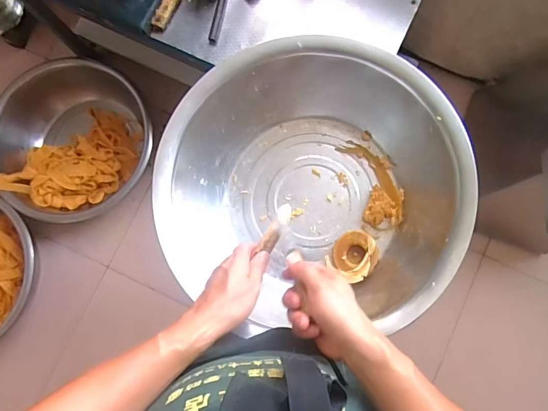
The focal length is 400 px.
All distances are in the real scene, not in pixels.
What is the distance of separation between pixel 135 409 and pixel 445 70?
1374 mm

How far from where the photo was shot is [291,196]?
0.715 metres

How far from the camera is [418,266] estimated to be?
61.1 cm

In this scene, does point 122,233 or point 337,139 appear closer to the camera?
point 337,139

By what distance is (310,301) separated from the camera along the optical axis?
0.428 metres

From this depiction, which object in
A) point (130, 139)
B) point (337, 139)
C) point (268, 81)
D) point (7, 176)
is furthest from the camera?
point (130, 139)

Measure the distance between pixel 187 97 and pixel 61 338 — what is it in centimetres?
116.2

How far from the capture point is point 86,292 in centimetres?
141.7

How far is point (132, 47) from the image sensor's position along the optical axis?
1.423m

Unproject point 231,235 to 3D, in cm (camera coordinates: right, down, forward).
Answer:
(-7.3, 5.3, 70.1)

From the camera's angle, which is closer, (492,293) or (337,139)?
(337,139)

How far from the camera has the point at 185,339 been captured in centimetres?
41.5

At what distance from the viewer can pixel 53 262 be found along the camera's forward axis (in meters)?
1.404

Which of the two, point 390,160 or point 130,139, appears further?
point 130,139

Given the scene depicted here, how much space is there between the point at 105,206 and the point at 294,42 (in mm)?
1051

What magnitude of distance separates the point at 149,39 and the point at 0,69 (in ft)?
2.775

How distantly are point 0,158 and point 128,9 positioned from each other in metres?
0.751

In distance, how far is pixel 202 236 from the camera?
64.6 centimetres

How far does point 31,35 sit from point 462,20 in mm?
1460

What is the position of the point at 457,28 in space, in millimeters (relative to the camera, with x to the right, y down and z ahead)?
(576, -556, 1207)

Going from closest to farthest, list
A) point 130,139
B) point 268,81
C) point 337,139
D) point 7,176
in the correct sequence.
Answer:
point 268,81
point 337,139
point 7,176
point 130,139

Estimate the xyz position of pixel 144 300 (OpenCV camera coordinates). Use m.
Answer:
(-0.448, 0.330, 1.425)

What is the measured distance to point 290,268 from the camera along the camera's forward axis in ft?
1.512
